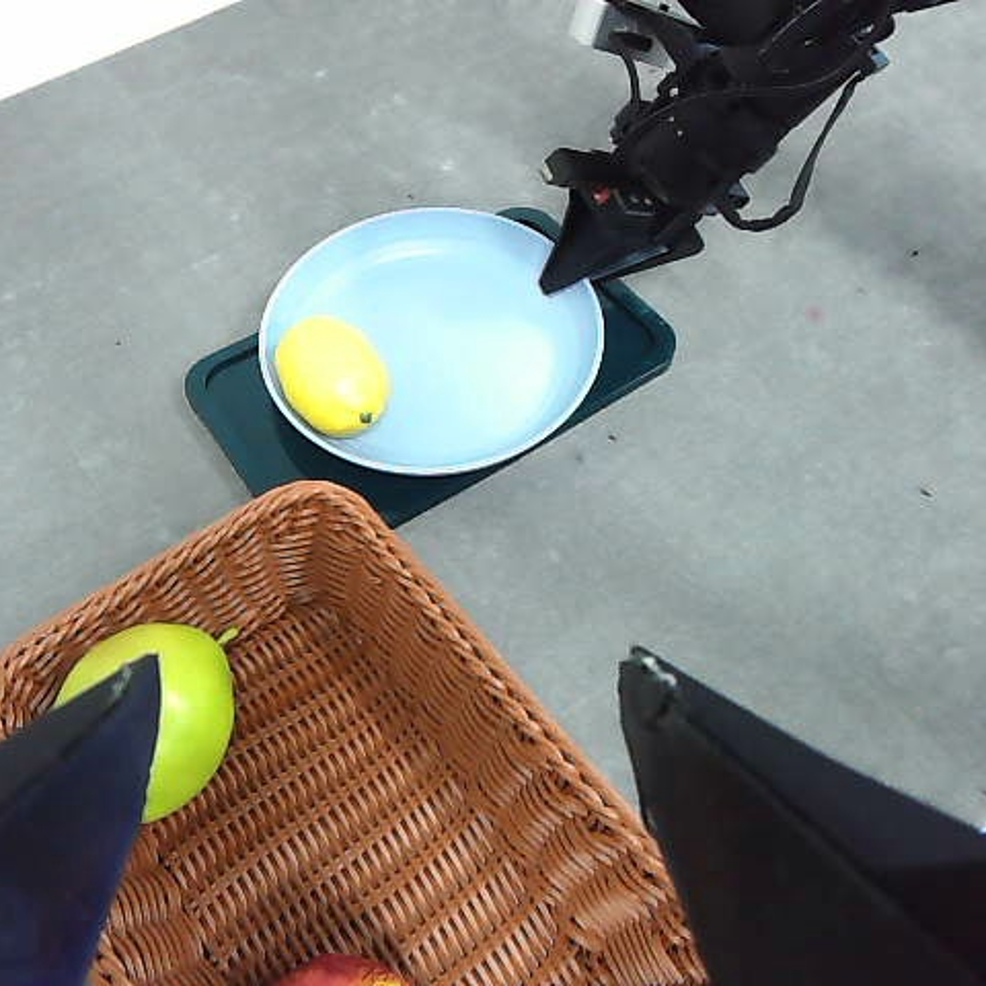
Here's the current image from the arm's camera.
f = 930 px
Input: To centre the green apple in the photo, should the camera be panned right or left?
[1] right [2] left
Output: 2
Input: If you crop this photo a little at a time from the bottom edge, which of the green apple or the lemon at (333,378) gets cut off first?
[1] the green apple [2] the lemon
Output: 1
Input: Scanning the camera image from right to left, does the green apple show up later than the gripper?
[1] no [2] yes
Output: 2
